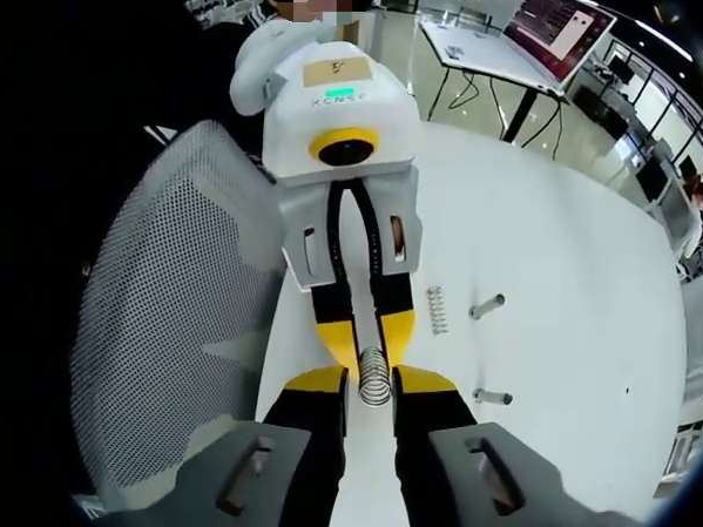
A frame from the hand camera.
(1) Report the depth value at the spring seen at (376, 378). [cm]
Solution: Relative to the camera, the spring seen at (376, 378) sits at a depth of 11.4 cm.
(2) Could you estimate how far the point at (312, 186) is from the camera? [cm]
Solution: The distance between the lens and the point at (312, 186) is 13.1 cm.
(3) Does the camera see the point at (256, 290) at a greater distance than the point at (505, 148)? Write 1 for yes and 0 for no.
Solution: 0
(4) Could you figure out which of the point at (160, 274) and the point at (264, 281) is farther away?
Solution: Out of the point at (160, 274) and the point at (264, 281), the one further from the camera is the point at (264, 281).
